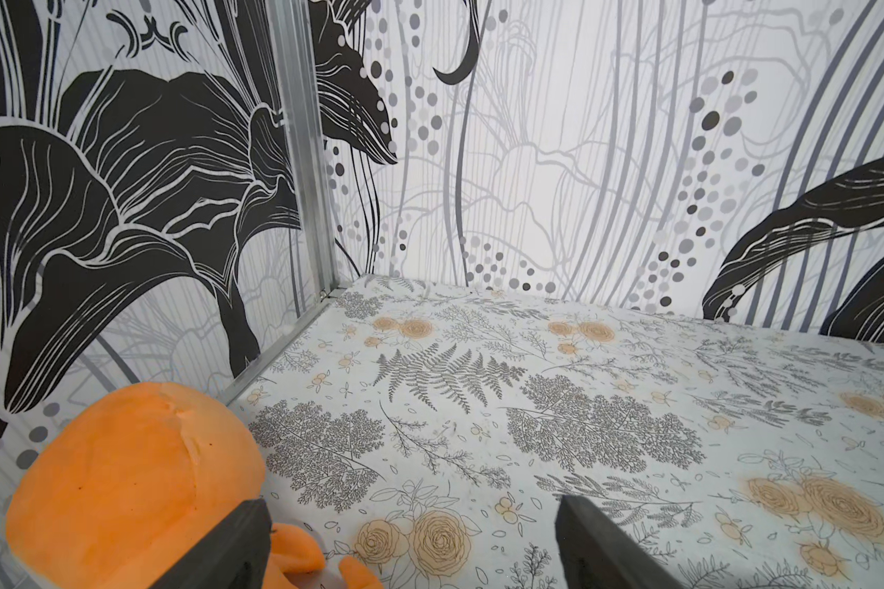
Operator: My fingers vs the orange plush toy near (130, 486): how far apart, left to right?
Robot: 0.137 meters to the left to line up with the orange plush toy near (130, 486).
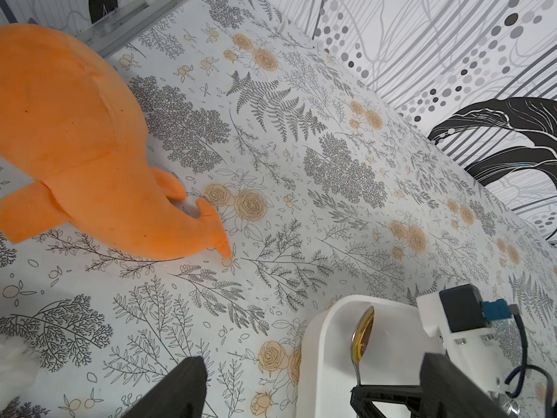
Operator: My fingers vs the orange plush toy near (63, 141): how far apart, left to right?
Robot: 0.175 meters to the left to line up with the orange plush toy near (63, 141).
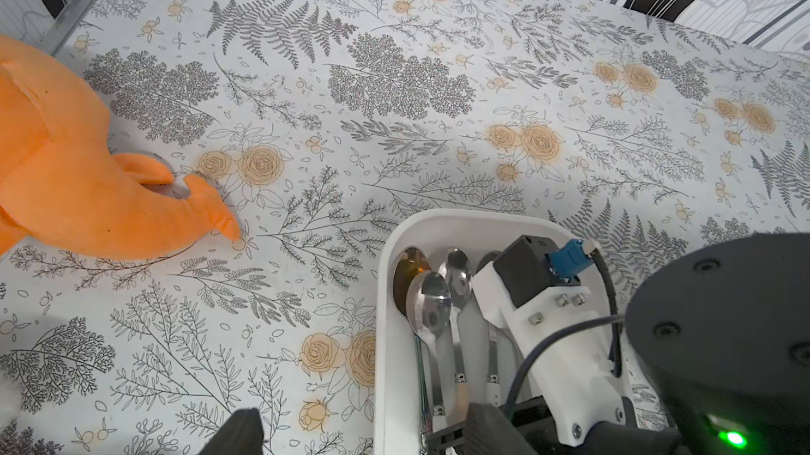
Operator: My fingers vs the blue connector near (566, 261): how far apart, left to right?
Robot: 0.111 meters to the right to line up with the blue connector near (566, 261).
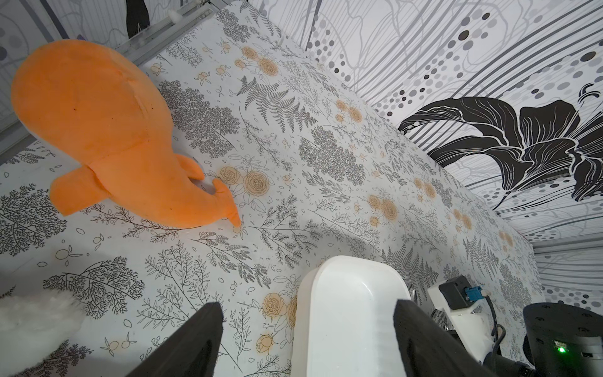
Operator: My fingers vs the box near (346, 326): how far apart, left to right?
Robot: 0.060 meters to the right to line up with the box near (346, 326).
